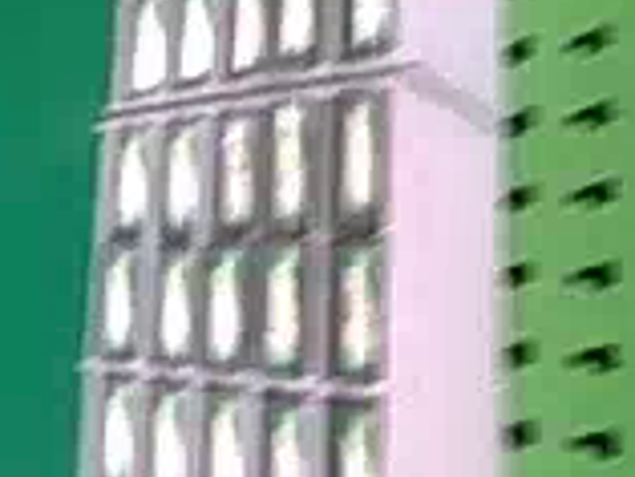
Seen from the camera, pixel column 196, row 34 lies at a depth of 21.8in.
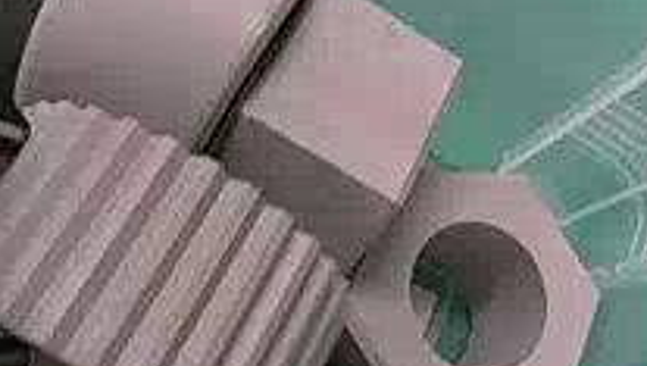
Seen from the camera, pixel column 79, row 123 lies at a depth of 6.0in.
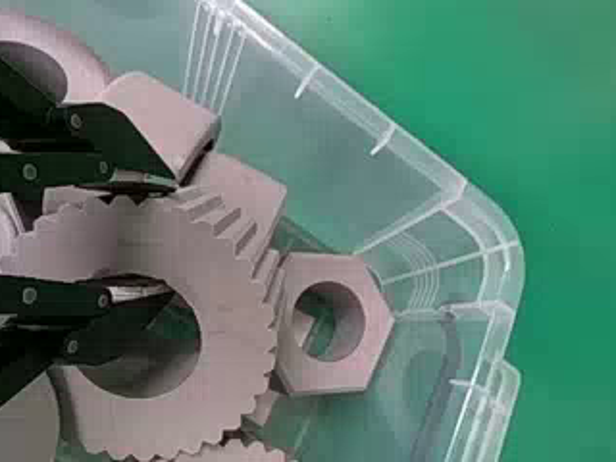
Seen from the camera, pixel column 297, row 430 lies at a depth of 11.3in.
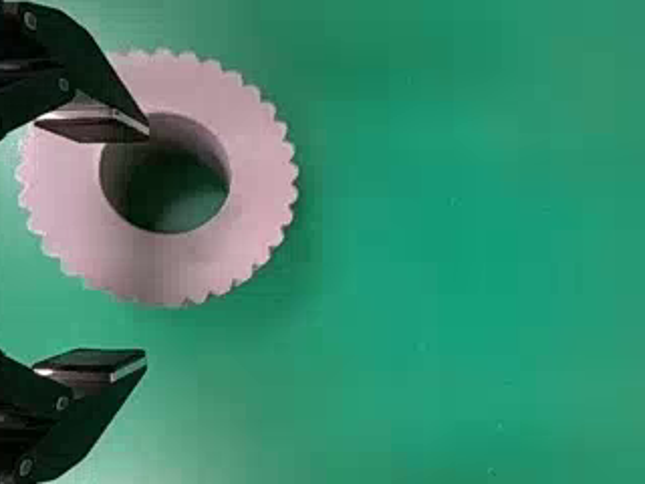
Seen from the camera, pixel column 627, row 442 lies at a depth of 10.8in.
